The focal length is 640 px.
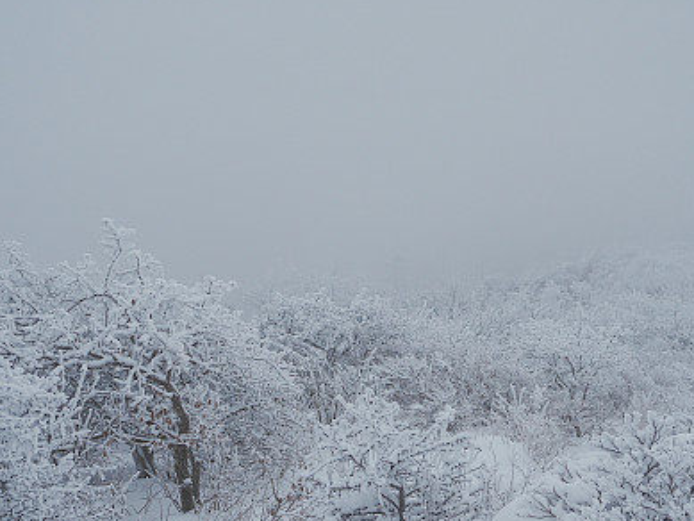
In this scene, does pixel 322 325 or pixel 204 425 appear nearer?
pixel 204 425

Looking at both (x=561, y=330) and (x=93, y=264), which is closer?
(x=93, y=264)

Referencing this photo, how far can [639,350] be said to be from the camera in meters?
35.4

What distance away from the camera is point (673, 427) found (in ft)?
20.0

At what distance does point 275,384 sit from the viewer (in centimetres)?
1350

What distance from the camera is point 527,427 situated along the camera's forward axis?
1752cm

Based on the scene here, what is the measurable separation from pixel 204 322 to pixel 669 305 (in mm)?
41897

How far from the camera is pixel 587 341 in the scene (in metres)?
27.2

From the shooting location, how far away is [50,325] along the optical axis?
38.3ft

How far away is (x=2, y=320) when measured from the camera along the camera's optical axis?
12.3 m

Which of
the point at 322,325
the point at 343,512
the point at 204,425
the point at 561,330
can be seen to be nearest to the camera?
the point at 343,512

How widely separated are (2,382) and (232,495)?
6452 mm

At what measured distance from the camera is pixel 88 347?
1154 cm

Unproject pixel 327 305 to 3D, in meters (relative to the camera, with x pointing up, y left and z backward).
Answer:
(-1.60, 0.66, -23.96)

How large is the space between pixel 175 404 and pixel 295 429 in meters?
3.81

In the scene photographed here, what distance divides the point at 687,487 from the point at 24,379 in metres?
6.82

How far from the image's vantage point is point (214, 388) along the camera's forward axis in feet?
42.0

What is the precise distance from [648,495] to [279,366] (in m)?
10.0

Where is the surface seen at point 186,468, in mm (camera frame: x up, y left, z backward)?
(-3685, 2847, -12165)

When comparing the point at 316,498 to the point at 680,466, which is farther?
the point at 316,498

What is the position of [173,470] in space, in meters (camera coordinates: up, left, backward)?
(-3.94, 3.26, -12.92)

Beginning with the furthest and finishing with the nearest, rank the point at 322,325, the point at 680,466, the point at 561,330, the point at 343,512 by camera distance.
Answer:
1. the point at 561,330
2. the point at 322,325
3. the point at 343,512
4. the point at 680,466

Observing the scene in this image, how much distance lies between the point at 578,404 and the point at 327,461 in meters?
21.8
